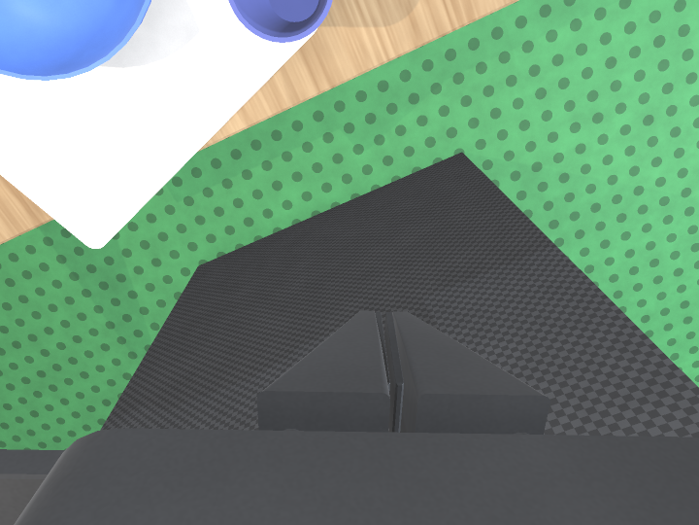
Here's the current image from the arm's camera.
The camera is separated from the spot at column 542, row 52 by 117.2cm.
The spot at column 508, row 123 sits 123.5cm from the camera.
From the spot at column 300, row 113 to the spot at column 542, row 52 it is 56.7cm.
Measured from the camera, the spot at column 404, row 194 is 116.6cm away.
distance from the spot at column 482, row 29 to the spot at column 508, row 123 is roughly 22.1cm
